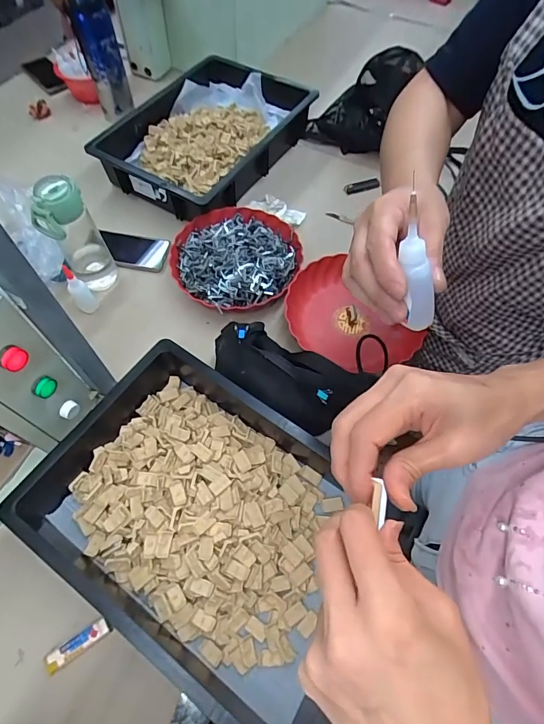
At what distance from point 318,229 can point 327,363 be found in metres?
0.334

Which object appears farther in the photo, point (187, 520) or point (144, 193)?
point (144, 193)

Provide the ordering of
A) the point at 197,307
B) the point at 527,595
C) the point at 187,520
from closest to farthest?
the point at 527,595 < the point at 187,520 < the point at 197,307

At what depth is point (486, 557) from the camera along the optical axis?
0.323m

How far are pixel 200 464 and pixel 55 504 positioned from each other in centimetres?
21.5

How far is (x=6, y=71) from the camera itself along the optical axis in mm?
1227

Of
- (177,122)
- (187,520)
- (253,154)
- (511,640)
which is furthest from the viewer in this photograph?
(177,122)

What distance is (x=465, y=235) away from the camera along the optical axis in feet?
1.773

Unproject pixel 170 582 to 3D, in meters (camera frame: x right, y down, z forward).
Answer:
(-0.131, 0.285, 0.529)

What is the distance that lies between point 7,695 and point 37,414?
0.342m

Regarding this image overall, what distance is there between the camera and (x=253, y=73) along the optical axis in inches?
40.89

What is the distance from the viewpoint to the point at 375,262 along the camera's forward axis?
0.275m

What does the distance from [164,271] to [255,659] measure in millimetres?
643

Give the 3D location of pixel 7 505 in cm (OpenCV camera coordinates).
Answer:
(-33.2, 18.1, 51.4)

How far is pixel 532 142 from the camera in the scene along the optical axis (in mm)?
401

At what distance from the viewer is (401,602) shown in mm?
170

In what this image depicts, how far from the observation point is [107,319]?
2.640 feet

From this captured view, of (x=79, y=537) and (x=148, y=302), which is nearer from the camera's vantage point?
(x=79, y=537)

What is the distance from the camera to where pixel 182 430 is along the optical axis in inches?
23.60

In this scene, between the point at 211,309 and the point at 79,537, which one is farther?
the point at 211,309

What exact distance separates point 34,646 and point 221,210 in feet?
2.513

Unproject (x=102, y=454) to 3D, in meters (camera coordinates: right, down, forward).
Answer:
(-0.246, 0.134, 0.595)

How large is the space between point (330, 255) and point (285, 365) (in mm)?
299
